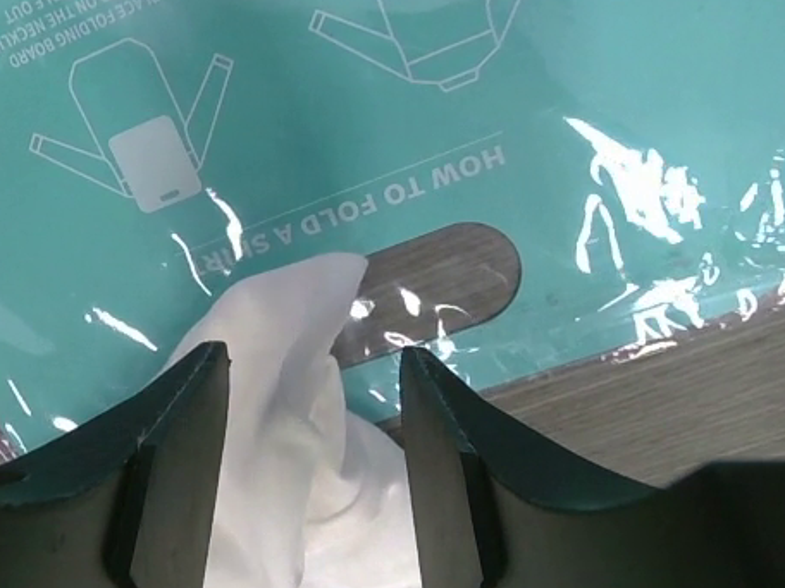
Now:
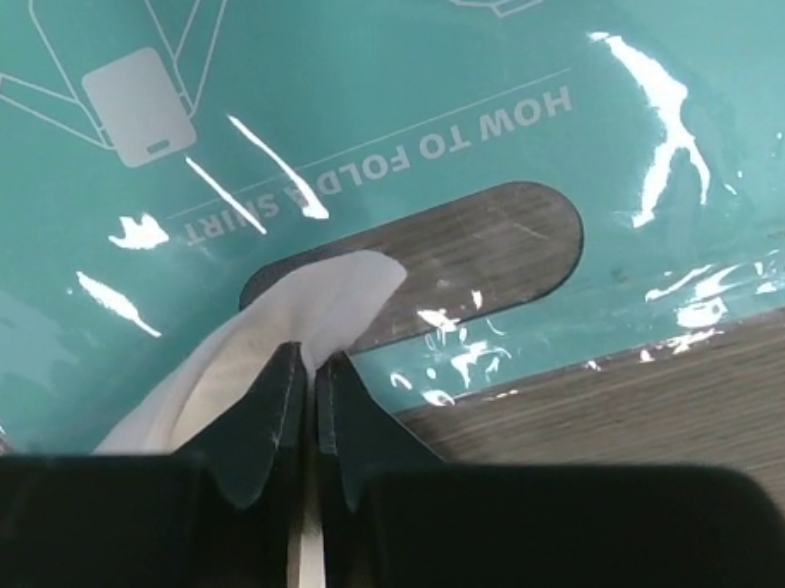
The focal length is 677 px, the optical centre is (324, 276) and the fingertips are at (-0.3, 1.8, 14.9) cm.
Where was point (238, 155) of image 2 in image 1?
[235, 203]
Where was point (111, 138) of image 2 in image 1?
[130, 188]
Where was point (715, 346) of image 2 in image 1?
[637, 360]
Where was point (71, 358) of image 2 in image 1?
[84, 377]
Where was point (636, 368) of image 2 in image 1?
[573, 381]
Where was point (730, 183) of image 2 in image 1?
[634, 222]
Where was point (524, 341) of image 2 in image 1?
[477, 357]
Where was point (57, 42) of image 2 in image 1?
[90, 111]
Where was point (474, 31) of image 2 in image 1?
[426, 103]
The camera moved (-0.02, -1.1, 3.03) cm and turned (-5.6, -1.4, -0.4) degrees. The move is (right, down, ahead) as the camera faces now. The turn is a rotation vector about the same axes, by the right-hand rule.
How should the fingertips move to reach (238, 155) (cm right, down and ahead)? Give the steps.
In image 1: (235, 203)
Lens distortion: small
With the camera's turn undone = (235, 203) rotated by (5.6, 1.4, 0.4) degrees = (251, 135)
Shift in y = 135 - 155 = -20 px
Pixels from centre = 135 - 276 = -141 px
Depth = (focal length * move down - pixels from centre * move ahead) / shift = (677 * (-1.1) - (-141) * 3.03) / (-20) = (-744.7 - (-427.23)) / (-20) = -317.47 / (-20) = 15.9 cm
Right of the camera = (x - centre x) * depth / focal length = (238 - 324) * 15.9 / 677 = -2.0 cm
Down from the camera = (y - centre y) * depth / focal length = (155 - 276) * 15.9 / 677 = -2.8 cm
Offset = (right, down, depth) - fingertips = (-2.0, -2.8, 15.9) - (-0.3, 1.8, 14.9) = (-1.7, -4.6, 1.0) cm
Is that point where the fingertips would close? no
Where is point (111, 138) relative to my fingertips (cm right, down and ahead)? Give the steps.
In image 1: (130, 188)
Lens distortion: small
With the camera's turn undone = (130, 188) rotated by (5.6, 1.4, 0.4) degrees = (145, 119)
Shift in x = 145 - 111 = 34 px
Pixels from centre = 145 - 324 = -179 px
Depth = (focal length * move right - pixels from centre * move ahead) / shift = (677 * (-0.02) - (-179) * 3.03) / 34 = (-13.54 - (-542.37)) / 34 = 528.83 / 34 = 15.6 cm
Right of the camera = (x - centre x) * depth / focal length = (111 - 324) * 15.6 / 677 = -4.9 cm
Down from the camera = (y - centre y) * depth / focal length = (138 - 276) * 15.6 / 677 = -3.2 cm
Offset = (right, down, depth) - fingertips = (-4.9, -3.2, 15.6) - (-0.3, 1.8, 14.9) = (-4.6, -5.0, 0.7) cm
Is that point where the fingertips would close? no
